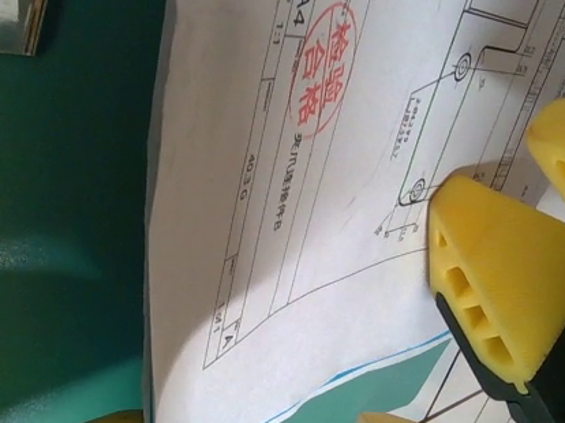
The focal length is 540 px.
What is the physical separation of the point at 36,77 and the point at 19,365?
49 mm

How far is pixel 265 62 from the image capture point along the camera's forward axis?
0.098m

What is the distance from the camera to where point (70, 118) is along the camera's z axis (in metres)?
0.077

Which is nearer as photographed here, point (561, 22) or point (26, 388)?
point (26, 388)

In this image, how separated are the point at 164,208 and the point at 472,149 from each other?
0.381 ft

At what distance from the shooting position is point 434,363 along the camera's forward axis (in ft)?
0.783

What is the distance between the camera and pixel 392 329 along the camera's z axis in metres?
0.188

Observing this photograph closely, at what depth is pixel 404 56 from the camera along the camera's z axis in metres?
0.128

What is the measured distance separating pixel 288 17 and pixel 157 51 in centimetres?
2.6

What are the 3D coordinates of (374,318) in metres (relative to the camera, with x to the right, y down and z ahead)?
(0.030, 0.035, 0.175)

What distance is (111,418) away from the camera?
0.083 metres

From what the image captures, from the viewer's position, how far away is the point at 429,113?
147 mm

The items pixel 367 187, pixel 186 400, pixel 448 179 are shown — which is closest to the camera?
pixel 186 400

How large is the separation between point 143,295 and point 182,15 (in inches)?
2.02

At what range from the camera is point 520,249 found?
17.1 cm

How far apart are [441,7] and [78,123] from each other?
0.091 m

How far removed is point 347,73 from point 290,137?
1.9 cm

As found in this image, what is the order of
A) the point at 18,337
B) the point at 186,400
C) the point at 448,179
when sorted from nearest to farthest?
the point at 18,337, the point at 186,400, the point at 448,179

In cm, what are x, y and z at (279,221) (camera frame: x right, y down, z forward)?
(-0.1, 0.2, 12.0)

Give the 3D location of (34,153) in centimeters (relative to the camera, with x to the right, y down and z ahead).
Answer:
(-3.6, -0.8, 7.5)

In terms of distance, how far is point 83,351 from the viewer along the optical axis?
97 millimetres

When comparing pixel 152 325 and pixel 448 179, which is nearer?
pixel 152 325

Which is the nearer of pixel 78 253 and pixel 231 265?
pixel 78 253
